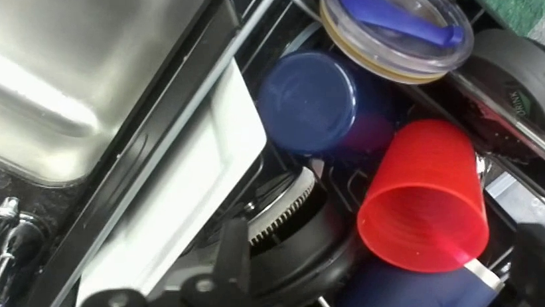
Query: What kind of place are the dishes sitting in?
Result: A dish rack beside a sink
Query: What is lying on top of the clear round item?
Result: A blue utensil is lying on top of the clear round item.
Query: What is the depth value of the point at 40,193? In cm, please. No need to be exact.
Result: Approx. 48 centimetres
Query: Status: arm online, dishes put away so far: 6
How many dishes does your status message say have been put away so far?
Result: 6 dishes
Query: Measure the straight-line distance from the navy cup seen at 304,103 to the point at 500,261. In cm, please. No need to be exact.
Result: Approx. 25 centimetres
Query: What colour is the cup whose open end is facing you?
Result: Red
